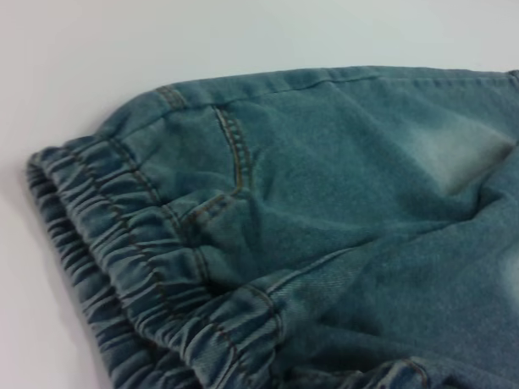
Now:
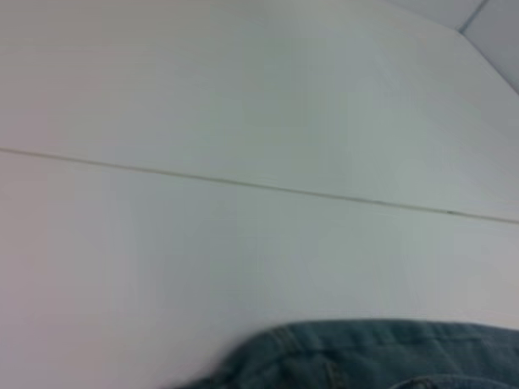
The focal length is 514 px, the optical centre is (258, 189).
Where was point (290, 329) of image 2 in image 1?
[175, 87]
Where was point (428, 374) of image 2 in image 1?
[325, 111]
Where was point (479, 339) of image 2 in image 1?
[376, 77]
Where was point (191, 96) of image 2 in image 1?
out of view
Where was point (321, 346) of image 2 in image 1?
[210, 99]
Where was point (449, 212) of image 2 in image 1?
out of view
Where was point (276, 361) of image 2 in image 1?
[162, 116]
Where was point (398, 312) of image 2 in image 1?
[292, 64]
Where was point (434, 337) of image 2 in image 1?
[330, 80]
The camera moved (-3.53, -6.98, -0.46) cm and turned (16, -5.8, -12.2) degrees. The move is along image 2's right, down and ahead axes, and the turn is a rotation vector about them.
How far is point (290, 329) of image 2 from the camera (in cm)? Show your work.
Match in image 1: (175, 87)
Lens distortion: small
Corrected for the turn = (175, 87) rotated by (-16, 5.8, 12.2) degrees = (236, 222)
Parallax in y = 222 - 329 = -107 px
Pixels from centre = 222 - 189 = 33 px
Depth = (focal length · move down - pixels from centre · move ahead) / parallax = (514 · (-6.98) - 33 · (-0.46)) / (-107) = (-3587.72 - (-15.18)) / (-107) = -3572.54 / (-107) = 33.4 cm
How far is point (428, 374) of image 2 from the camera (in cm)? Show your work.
Match in image 1: (325, 111)
Lens distortion: small
Corrected for the turn = (325, 111) rotated by (-16, 5.8, 12.2) degrees = (379, 276)
Parallax in y = 276 - 374 = -98 px
Pixels from centre = 276 - 189 = 87 px
Depth = (focal length · move down - pixels from centre · move ahead) / parallax = (514 · (-6.98) - 87 · (-0.46)) / (-98) = (-3587.72 - (-40.02)) / (-98) = -3547.7 / (-98) = 36.2 cm
